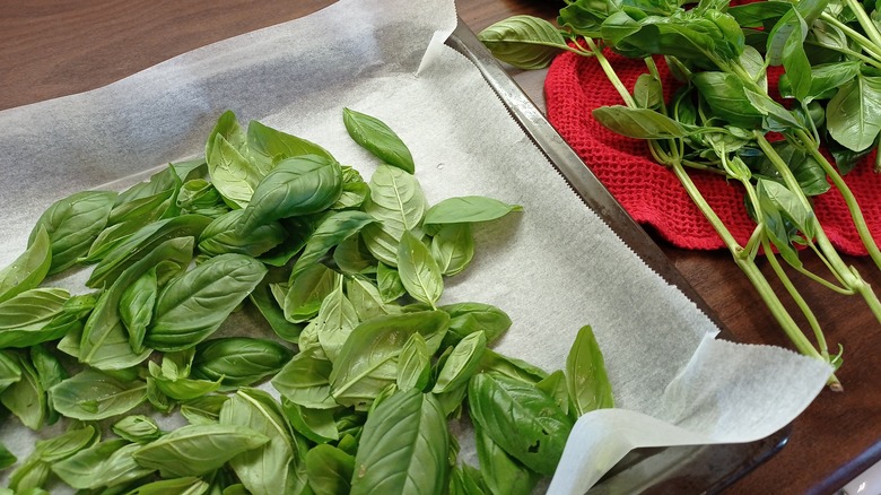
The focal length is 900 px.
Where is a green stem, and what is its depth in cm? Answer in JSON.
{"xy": [796, 298], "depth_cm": 52.2}
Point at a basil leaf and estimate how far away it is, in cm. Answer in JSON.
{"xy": [197, 449], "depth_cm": 46.4}
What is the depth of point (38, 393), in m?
0.49
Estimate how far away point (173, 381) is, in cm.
49.0
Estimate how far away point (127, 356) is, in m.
0.50
